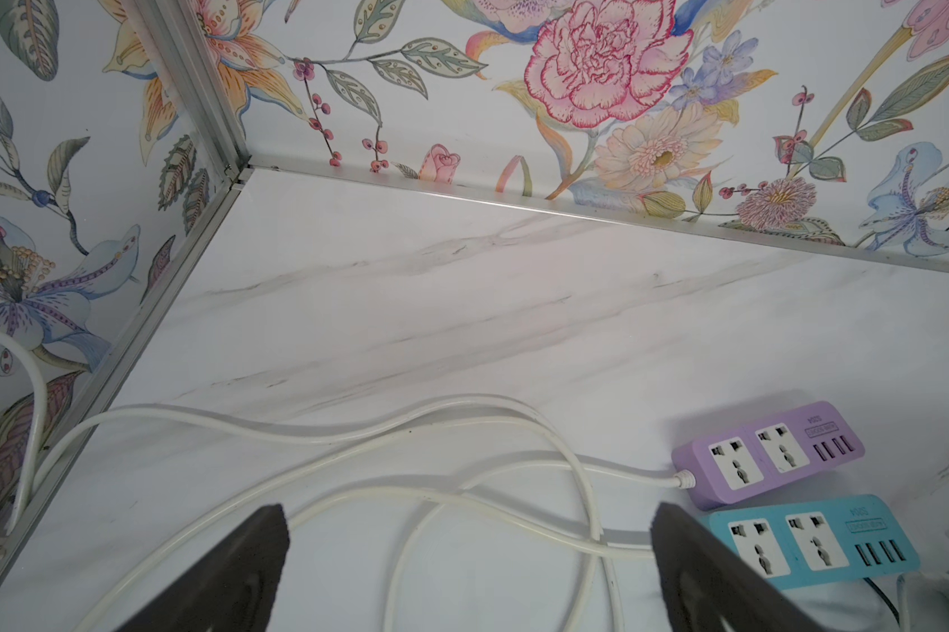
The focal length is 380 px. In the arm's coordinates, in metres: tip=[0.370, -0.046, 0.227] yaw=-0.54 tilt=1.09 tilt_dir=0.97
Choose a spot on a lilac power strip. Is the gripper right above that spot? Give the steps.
Lilac power strip: pixel (792, 445)
Going straight down, the gripper lands at: (436, 574)
Error right in the picture ≈ 0.292 m
Error up in the picture ≈ 0.084 m
Picture right, in the arm's axes = (cos(yaw), sin(yaw)) = (cos(-0.54), sin(-0.54)) = (0.858, -0.514)
Picture up, in the arm's axes = (-sin(yaw), cos(yaw)) = (0.514, 0.858)
Move = error right × picture right + error up × picture up = 0.292 × (0.858, -0.514) + 0.084 × (0.514, 0.858) = (0.294, -0.078) m
New position = tip + move = (0.370, -0.046) + (0.294, -0.078) = (0.664, -0.124) m
Length of the move = √(0.294² + (-0.078)²) = 0.304 m
Lined up (within 0.02 m)? 0.304 ≥ 0.02, so no
